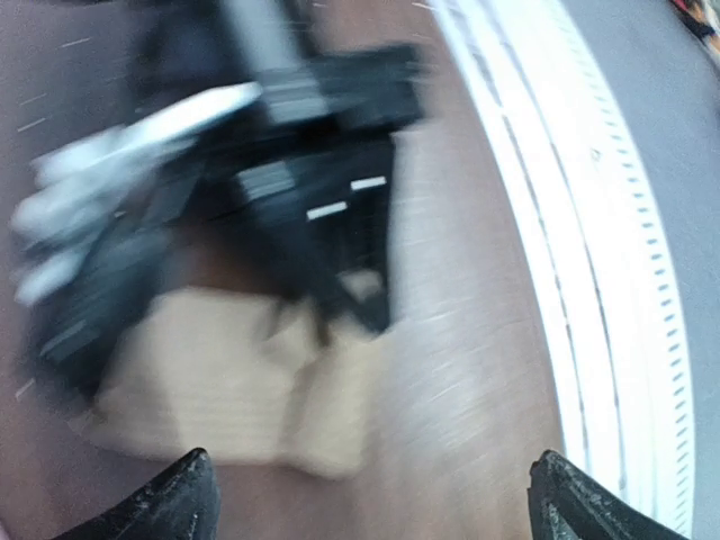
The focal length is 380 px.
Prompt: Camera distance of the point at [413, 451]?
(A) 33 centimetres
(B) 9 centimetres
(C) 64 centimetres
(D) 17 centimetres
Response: (D) 17 centimetres

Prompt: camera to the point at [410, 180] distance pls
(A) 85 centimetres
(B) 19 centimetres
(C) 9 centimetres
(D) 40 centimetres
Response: (B) 19 centimetres

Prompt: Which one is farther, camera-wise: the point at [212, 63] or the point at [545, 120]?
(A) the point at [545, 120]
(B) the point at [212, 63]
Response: (A) the point at [545, 120]

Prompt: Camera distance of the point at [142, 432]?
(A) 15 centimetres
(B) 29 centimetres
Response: (A) 15 centimetres

